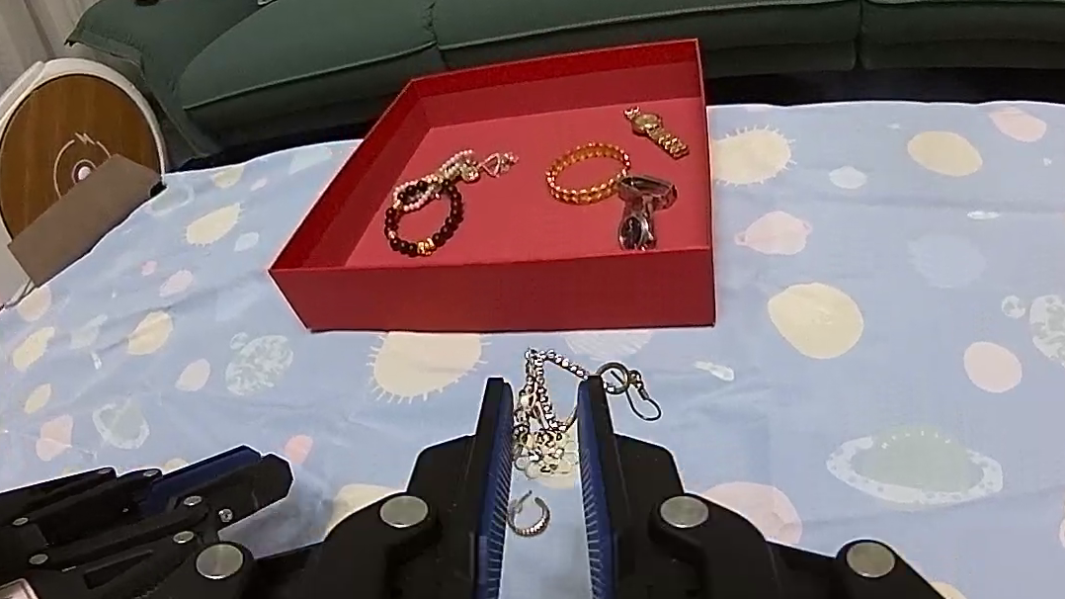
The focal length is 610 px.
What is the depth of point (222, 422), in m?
0.31
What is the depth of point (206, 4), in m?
1.30
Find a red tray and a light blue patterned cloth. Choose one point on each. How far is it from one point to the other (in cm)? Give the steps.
Red tray: at (555, 279), depth: about 27.9 cm
Light blue patterned cloth: at (1033, 346), depth: about 21.0 cm
Offset in the image plane: about 22.3 cm
Depth offset = 27.9 - 21.0 = 6.9 cm
Total distance = sqrt(offset in the image plane^2 + depth offset^2) = sqrt(22.3^2 + 6.9^2) = 23.3 cm
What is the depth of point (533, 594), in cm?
19.9
